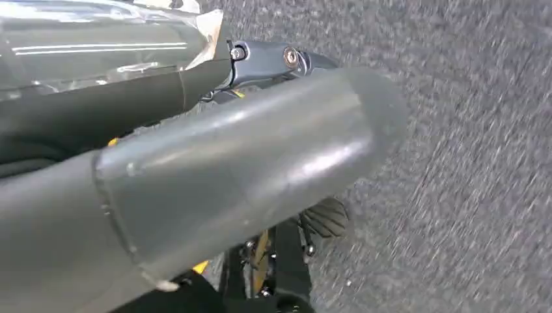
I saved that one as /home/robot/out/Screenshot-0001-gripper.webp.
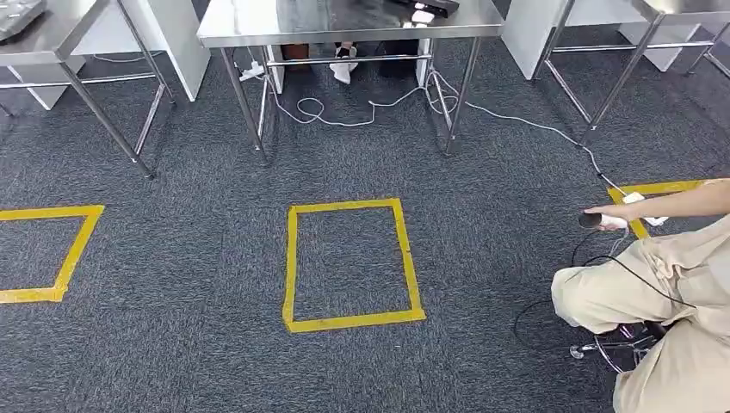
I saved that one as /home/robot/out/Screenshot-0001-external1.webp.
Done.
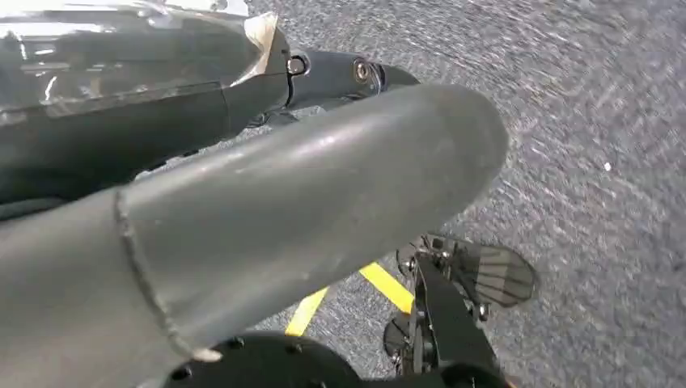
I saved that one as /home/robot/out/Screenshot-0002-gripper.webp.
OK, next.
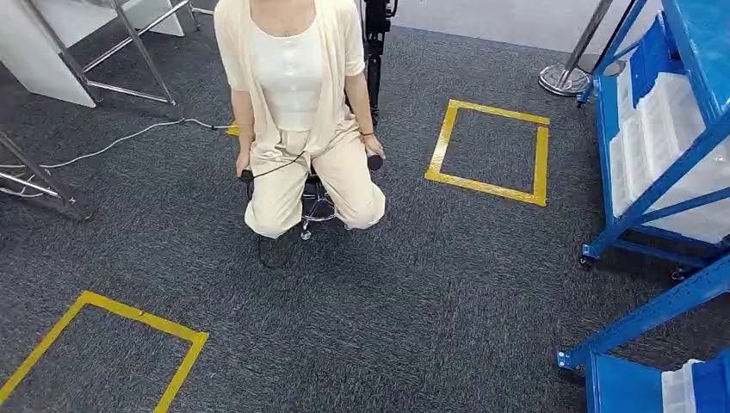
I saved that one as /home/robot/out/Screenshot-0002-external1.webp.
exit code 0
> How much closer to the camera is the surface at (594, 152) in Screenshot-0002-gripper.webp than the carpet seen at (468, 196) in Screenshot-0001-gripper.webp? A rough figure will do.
0.06 m
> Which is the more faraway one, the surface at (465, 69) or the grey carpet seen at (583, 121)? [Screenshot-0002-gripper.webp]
the surface at (465, 69)
